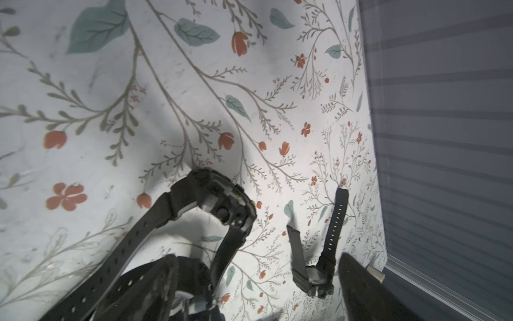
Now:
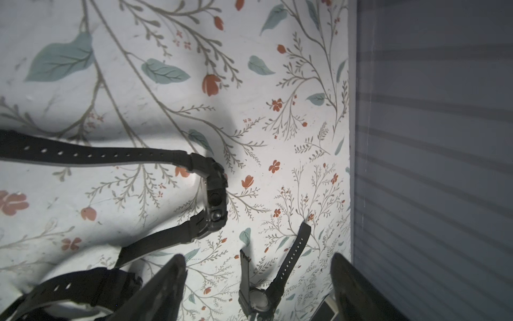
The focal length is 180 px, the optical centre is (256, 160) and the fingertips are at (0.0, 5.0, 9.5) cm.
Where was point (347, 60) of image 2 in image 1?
[355, 6]
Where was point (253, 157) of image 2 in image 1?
[286, 121]
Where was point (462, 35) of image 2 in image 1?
out of view
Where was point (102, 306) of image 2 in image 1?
[183, 292]
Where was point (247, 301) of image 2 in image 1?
[304, 276]
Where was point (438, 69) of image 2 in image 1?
out of view
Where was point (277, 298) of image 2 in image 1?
[331, 270]
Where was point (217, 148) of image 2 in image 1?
[253, 115]
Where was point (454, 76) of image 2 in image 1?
out of view
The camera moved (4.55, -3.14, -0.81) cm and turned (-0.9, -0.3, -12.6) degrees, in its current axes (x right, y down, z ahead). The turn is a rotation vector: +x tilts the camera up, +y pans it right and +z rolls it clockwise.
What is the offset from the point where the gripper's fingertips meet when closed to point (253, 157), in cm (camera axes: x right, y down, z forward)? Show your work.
Same point in image 1: (286, 121)
Lens distortion: small
Without the rotation = (286, 121) rotated by (0.9, 0.3, 12.6) degrees = (295, 126)
Shift in x = 295 - 253 = 42 px
Pixels from centre = 295 - 256 = 39 px
Depth = (focal length * move right - pixels from centre * move ahead) / shift = (180 * 4.55 - 39 * (-0.81)) / 42 = (819 - (-31.59)) / 42 = 850.59 / 42 = 20.3 cm
Right of the camera = (x - centre x) * depth / focal length = (253 - 256) * 20.3 / 180 = -0.3 cm
Down from the camera = (y - centre y) * depth / focal length = (157 - 160) * 20.3 / 180 = -0.3 cm
From the fingertips = (right, down, depth) - fingertips = (-0.3, -0.3, 20.3) - (0.0, 5.0, 9.5) = (-0.3, -5.3, 10.8) cm
Between the fingers? no
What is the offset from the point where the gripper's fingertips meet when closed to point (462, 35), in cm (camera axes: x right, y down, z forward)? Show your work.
Same point in image 1: out of view, so can't triangulate
Depth by eye: about 17.3 cm
Right of the camera: about 19.9 cm
Down from the camera: about -11.3 cm
From the fingertips = (right, down, depth) - fingertips = (19.9, -11.3, 17.3) - (0.0, 5.0, 9.5) = (19.9, -16.3, 7.8) cm
Between the fingers? no
